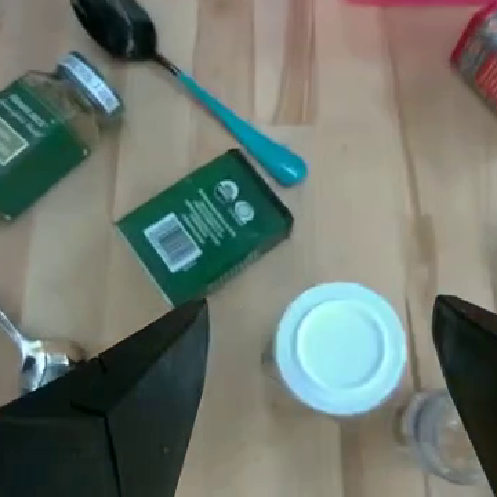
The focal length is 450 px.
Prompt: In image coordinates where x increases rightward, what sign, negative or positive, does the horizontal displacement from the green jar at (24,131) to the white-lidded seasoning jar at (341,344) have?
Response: positive

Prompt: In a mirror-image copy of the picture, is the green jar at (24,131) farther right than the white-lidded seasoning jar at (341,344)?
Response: yes

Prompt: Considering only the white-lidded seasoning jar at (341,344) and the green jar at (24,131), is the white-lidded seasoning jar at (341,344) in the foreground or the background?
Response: the foreground

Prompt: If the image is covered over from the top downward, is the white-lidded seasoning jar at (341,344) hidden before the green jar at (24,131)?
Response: no

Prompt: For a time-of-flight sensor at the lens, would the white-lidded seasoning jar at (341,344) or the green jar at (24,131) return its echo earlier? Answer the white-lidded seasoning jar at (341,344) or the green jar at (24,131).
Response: the white-lidded seasoning jar

